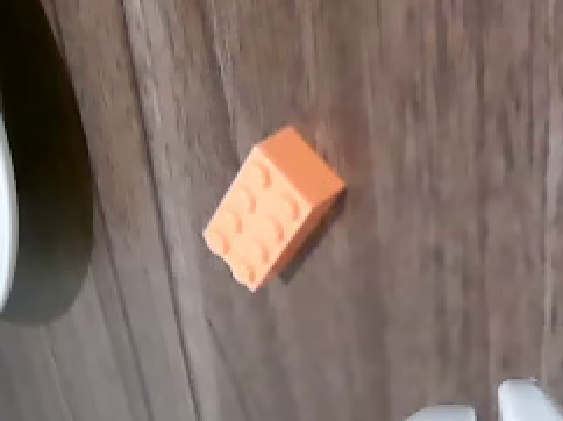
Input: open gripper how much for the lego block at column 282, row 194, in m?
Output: Around 0.019 m, I'd say.
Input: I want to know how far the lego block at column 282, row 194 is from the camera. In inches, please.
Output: Estimated at 6.3 in.
